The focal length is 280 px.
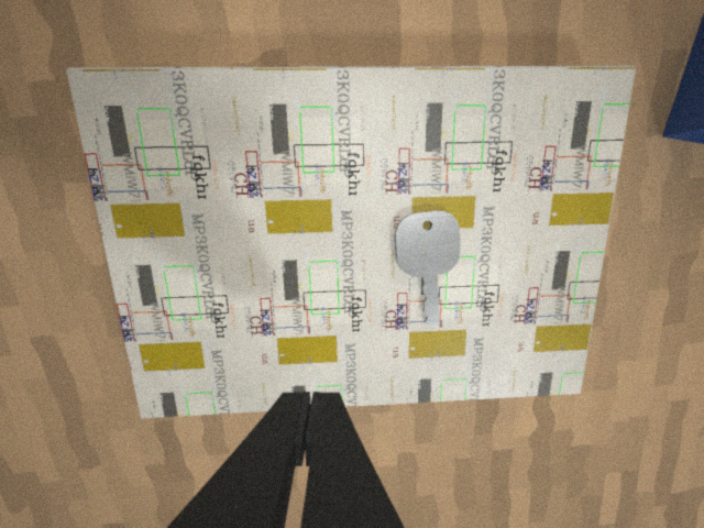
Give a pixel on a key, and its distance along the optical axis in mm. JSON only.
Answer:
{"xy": [428, 253], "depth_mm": 115}

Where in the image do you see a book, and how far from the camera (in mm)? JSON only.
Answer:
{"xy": [312, 211], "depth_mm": 112}

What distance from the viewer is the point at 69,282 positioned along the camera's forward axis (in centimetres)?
13.3

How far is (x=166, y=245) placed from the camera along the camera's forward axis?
11.2 centimetres

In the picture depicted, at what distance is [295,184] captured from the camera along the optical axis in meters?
0.109

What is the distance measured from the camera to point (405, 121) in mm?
106

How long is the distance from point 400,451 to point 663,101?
21.9cm

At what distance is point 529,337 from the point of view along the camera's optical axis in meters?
0.129

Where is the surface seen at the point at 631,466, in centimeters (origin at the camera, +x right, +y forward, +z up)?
(17.4, 17.4, -12.6)

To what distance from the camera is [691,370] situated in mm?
161

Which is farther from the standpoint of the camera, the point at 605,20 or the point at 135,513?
the point at 135,513

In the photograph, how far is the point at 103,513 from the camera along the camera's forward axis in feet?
0.530

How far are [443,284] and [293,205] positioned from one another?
2.81 inches

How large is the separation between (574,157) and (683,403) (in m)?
0.172

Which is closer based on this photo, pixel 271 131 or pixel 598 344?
pixel 271 131

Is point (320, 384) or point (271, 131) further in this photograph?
point (320, 384)

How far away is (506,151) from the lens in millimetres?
111

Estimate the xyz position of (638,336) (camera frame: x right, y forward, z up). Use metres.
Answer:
(0.158, 0.154, -0.040)

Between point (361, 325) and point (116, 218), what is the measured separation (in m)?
0.106
